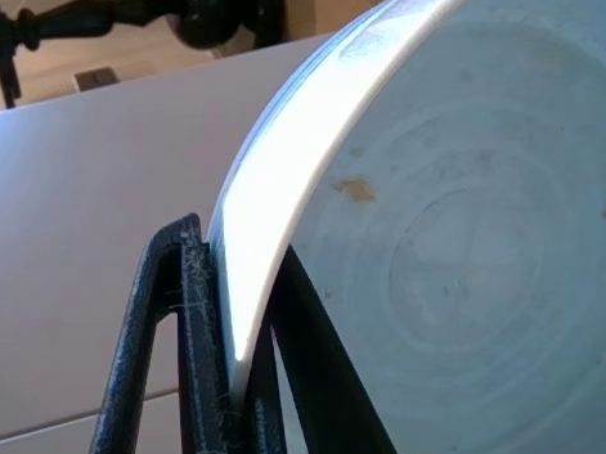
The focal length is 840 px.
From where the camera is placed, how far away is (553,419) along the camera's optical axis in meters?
0.207

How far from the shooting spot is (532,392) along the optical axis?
0.676 feet

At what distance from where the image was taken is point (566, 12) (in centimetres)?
16.7

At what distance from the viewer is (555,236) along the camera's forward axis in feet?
0.635

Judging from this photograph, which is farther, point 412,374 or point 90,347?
point 90,347

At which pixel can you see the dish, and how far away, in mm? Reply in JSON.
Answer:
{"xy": [605, 264], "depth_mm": 200}

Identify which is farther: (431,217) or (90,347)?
(90,347)

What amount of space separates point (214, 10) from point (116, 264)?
3.753ft

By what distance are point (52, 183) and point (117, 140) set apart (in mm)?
72

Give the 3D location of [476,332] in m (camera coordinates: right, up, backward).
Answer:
(0.037, -0.024, -0.196)

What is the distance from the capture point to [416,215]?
17.9 cm

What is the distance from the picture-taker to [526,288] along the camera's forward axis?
0.197 m

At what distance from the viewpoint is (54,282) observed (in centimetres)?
55.7

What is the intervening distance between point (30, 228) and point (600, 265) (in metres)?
0.479

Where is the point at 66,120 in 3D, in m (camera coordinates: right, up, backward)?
(-0.204, 0.092, -0.712)

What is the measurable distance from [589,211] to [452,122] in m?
0.041

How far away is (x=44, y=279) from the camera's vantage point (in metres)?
0.559
